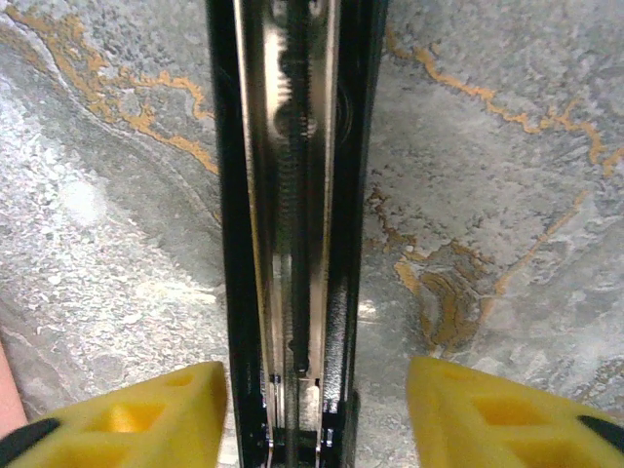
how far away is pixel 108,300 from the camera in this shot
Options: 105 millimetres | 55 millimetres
105 millimetres
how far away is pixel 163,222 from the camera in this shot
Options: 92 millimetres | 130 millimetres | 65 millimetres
92 millimetres
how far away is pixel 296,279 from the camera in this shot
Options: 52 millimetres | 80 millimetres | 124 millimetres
80 millimetres
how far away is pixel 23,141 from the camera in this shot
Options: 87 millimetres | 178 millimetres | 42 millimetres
87 millimetres
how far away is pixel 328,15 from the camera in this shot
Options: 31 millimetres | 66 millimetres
66 millimetres
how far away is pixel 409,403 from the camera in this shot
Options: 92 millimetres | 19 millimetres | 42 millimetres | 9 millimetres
92 millimetres
